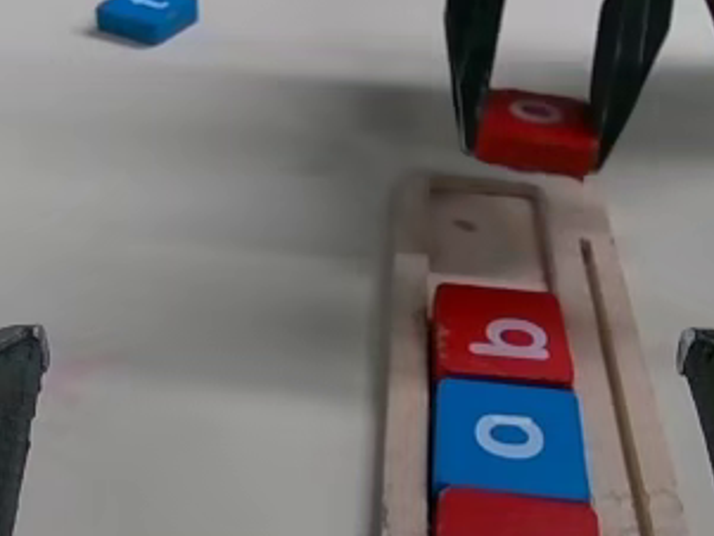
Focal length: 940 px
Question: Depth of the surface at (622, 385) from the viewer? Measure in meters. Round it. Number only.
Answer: 0.22

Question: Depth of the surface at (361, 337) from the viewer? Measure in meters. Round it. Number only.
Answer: 0.24

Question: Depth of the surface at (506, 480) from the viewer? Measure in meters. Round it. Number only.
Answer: 0.19

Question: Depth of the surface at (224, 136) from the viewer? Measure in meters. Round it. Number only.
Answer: 0.31

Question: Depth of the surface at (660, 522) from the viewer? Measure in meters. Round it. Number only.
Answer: 0.19

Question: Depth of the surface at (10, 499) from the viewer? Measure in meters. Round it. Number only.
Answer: 0.09

